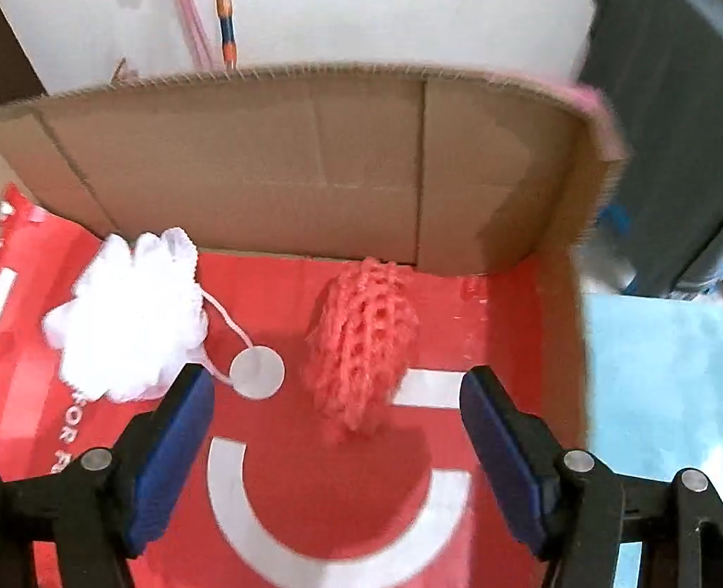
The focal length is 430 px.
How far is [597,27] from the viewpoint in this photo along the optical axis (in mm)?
804

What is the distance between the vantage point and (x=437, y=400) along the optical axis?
0.234 metres

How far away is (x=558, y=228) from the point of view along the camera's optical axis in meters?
0.195

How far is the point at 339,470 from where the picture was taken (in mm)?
218

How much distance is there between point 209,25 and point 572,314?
121.5 cm

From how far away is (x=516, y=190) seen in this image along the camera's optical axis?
0.635ft

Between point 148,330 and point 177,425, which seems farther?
point 148,330

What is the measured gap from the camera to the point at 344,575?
0.190m

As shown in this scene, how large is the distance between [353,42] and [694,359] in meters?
1.091

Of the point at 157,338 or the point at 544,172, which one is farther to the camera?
the point at 157,338

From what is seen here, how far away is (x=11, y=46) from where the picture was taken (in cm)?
95.6

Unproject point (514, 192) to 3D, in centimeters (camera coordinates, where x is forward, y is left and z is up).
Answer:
(19.5, -7.4, 4.7)

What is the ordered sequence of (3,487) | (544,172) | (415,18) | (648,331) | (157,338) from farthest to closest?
(415,18), (648,331), (157,338), (544,172), (3,487)

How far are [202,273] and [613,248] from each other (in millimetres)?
892

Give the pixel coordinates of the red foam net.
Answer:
(362,349)

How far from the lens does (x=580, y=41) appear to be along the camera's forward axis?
2.893ft

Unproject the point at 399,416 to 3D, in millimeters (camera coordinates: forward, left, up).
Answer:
(231, -21, -67)

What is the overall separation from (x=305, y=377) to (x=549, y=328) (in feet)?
0.401
